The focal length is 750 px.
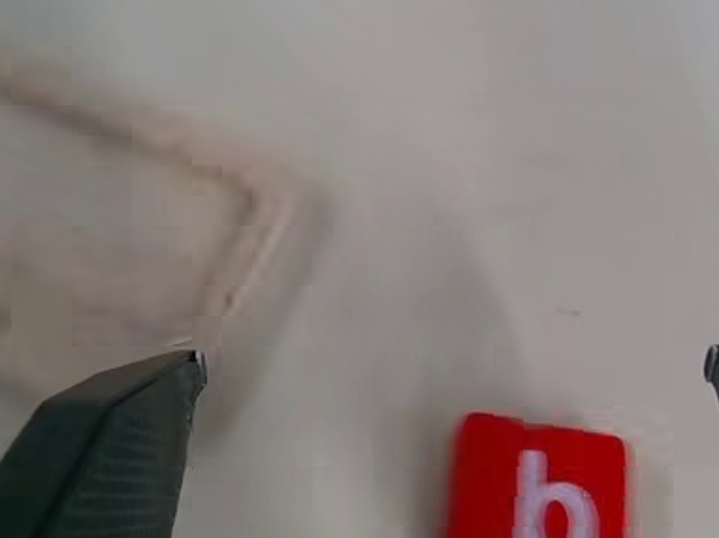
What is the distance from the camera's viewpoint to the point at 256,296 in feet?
0.502

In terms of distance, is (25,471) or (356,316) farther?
(356,316)

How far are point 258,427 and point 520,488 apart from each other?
0.162 feet

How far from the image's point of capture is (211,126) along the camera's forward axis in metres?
0.174

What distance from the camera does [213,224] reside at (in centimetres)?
16.1

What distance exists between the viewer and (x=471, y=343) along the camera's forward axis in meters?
0.149

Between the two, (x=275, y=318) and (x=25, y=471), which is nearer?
(x=25, y=471)

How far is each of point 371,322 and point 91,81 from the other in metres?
0.086

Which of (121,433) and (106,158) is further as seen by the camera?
(106,158)

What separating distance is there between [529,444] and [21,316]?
10.0cm

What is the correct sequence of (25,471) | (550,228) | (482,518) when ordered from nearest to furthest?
(25,471) → (482,518) → (550,228)

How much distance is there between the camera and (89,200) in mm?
162

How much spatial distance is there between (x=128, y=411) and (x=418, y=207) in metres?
0.099

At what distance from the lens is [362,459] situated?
13.5 cm

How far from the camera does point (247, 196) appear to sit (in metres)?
0.165

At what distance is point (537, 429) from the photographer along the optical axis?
0.444 ft

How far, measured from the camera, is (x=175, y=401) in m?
0.096

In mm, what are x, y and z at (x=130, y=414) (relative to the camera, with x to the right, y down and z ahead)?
(-24, 15, 80)

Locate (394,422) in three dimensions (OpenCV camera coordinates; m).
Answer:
(0.007, 0.029, 0.139)

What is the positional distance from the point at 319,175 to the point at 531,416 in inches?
2.79

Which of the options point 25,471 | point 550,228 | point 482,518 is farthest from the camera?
point 550,228

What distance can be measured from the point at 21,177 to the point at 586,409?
0.126 metres

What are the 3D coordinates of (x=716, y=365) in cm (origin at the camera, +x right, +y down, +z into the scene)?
(5.0, 1.4, 10.0)
